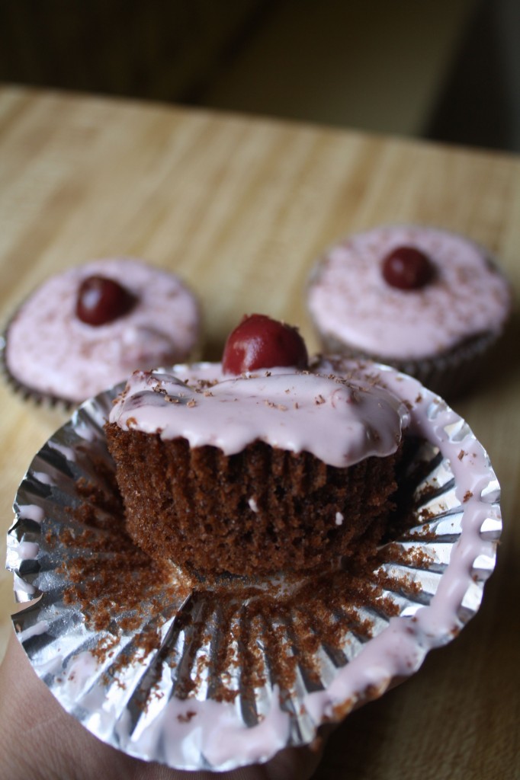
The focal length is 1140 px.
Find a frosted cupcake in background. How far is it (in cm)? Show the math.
Pixel: (412, 302)
Endpoints: (310, 279), (504, 326)
Span in pixels = sqrt((504 - 310)^2 + (326 - 279)^2) = 200 px
Actual span ≈ 6.9 cm
Distance from the camera = focal length * actual span / span in pixels = 1140 * 6.9 / 200 = 39.3 cm
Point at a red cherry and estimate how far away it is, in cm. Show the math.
Pixel: (263, 346)
Endpoints: (224, 349), (304, 343)
Span in pixels = sqrt((304 - 224)^2 + (349 - 343)^2) = 80 px
Actual span ≈ 1.9 cm
Distance from the camera = focal length * actual span / span in pixels = 1140 * 1.9 / 80 = 27.1 cm
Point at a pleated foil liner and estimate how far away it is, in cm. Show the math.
Pixel: (237, 626)
Endpoints: (19, 638), (491, 564)
Span in pixels = sqrt((491 - 19)^2 + (638 - 564)^2) = 478 px
Actual span ≈ 10.9 cm
Distance from the camera = focal length * actual span / span in pixels = 1140 * 10.9 / 478 = 26.0 cm
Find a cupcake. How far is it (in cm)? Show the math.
Pixel: (256, 458)
Endpoints: (116, 460), (399, 455)
Span in pixels = sqrt((399 - 116)^2 + (460 - 455)^2) = 283 px
Actual span ≈ 6.3 cm
Distance from the camera = focal length * actual span / span in pixels = 1140 * 6.3 / 283 = 25.4 cm
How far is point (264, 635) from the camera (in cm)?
26.0
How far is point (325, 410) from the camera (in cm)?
24.6
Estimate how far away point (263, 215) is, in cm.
48.0
